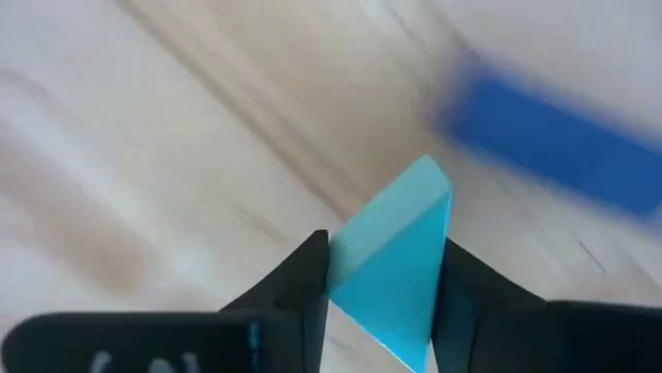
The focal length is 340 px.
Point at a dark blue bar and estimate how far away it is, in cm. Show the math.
Pixel: (548, 146)
Edge pixels: (546, 178), (576, 115)
Span in the image = sqrt((576 - 546)**2 + (178 - 115)**2) = 70 px
Real span ~ 2.3 cm
Distance = focal length * real span / span in the image = 340 * 2.3 / 70 = 11.2 cm
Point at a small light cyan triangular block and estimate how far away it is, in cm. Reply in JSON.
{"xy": [398, 263], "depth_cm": 8.1}
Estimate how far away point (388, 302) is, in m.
0.083
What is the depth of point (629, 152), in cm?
11.4
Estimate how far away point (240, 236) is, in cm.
15.1
